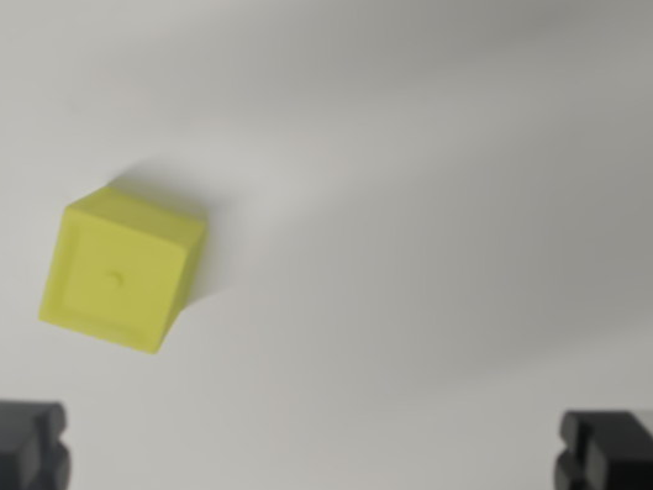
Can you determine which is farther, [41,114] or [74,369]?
[74,369]

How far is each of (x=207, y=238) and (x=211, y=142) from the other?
1.95 inches

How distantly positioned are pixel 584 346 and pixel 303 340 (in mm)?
153

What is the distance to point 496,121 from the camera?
311 mm

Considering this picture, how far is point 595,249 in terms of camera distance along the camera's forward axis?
0.33m

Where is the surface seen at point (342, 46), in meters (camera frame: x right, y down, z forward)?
(0.008, -0.095, 0.301)

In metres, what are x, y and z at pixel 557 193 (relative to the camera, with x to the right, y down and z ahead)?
(0.117, -0.026, 0.321)

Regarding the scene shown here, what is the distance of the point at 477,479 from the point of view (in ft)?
1.19

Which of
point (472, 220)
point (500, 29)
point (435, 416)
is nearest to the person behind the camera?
point (500, 29)

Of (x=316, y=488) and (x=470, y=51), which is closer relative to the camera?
(x=470, y=51)

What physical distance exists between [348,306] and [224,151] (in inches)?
4.11

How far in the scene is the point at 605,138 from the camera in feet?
1.03

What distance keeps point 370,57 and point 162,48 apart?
0.10 meters

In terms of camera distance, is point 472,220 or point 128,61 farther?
point 472,220

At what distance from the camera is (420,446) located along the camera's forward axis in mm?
357

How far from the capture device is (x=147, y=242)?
271mm

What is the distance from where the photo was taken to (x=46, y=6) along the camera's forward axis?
0.968 ft

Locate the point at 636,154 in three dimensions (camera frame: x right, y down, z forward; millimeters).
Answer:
(154, -45, 316)

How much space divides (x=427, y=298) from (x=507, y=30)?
0.452 feet

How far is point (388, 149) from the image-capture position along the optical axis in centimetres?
31.4

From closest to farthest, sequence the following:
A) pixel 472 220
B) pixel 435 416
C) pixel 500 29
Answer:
pixel 500 29 < pixel 472 220 < pixel 435 416

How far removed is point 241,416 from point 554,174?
0.21 meters

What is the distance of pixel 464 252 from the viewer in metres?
0.33
